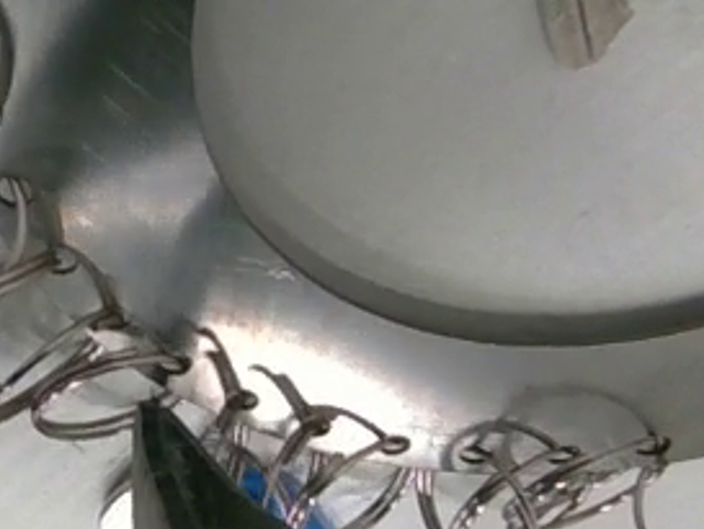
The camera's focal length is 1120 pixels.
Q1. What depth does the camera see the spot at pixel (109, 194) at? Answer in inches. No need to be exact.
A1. 5 in

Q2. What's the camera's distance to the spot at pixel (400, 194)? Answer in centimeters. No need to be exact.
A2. 13 cm

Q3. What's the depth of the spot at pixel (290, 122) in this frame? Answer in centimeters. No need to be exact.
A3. 12 cm

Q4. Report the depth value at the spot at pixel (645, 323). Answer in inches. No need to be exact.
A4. 6 in

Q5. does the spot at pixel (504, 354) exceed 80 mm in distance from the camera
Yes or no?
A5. Yes

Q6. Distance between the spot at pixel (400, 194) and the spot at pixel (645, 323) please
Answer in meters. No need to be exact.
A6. 0.04 m

